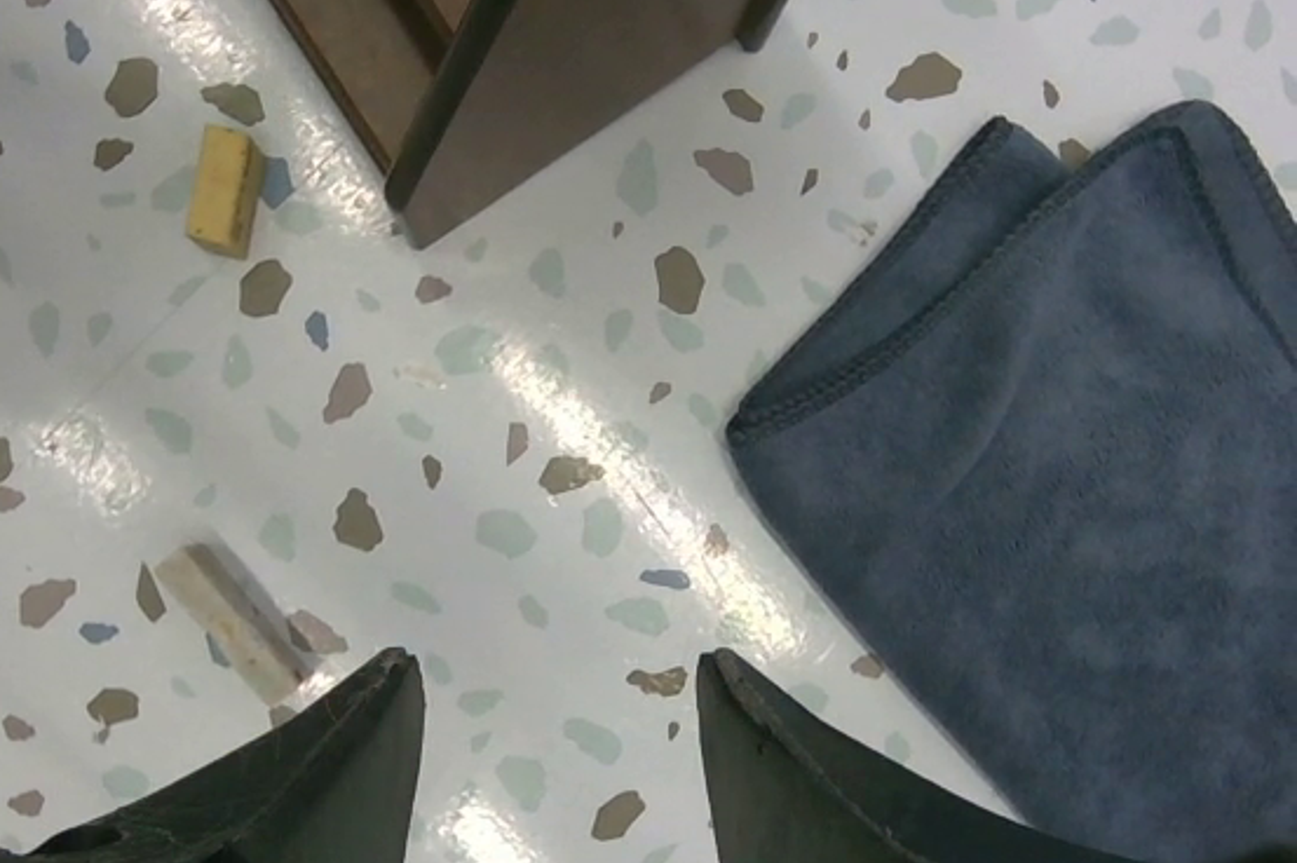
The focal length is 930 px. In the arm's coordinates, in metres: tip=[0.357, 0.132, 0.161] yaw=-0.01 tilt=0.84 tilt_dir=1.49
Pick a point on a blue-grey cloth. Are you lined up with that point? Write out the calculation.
Blue-grey cloth: pixel (1023, 451)
Going straight down, the gripper lands at: (524, 596)
Gap right in the image: about 0.159 m
Gap up in the image: about 0.047 m
Image right, in the arm's axes = (cos(yaw), sin(yaw)) = (cos(-0.01), sin(-0.01)) = (1.000, -0.010)
Image up, in the arm's axes = (-sin(yaw), cos(yaw)) = (0.010, 1.000)
Move = gap right * image right + gap up * image up = 0.159 * (1.000, -0.010) + 0.047 * (0.010, 1.000) = (0.159, 0.045) m
Goal = tip + move = (0.357, 0.132) + (0.159, 0.045) = (0.516, 0.177) m
Length of the move = sqrt(0.159^2 + 0.045^2) = 0.165 m
Lined up (within 0.02 m)? 0.165 >= 0.02, so no
